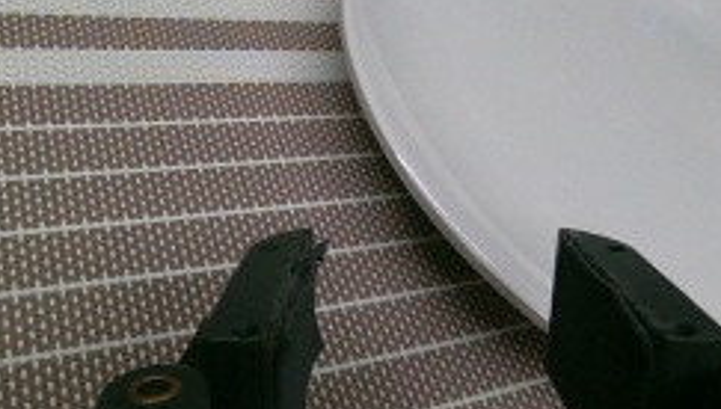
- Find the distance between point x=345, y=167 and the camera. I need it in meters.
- 0.155m
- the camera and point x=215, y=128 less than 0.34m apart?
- yes
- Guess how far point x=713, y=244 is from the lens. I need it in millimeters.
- 175mm
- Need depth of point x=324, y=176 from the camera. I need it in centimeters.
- 15.2cm
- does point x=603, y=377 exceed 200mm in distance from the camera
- no
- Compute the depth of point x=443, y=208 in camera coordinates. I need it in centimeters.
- 13.2cm
